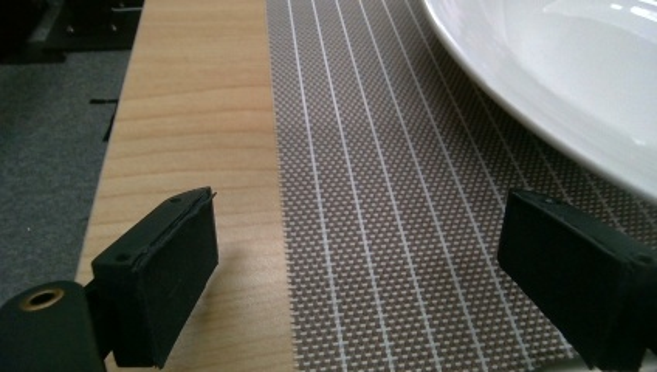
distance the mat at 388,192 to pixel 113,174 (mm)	99
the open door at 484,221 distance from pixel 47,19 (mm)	Not in this picture
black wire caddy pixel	No black wire caddy in view
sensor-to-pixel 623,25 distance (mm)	165
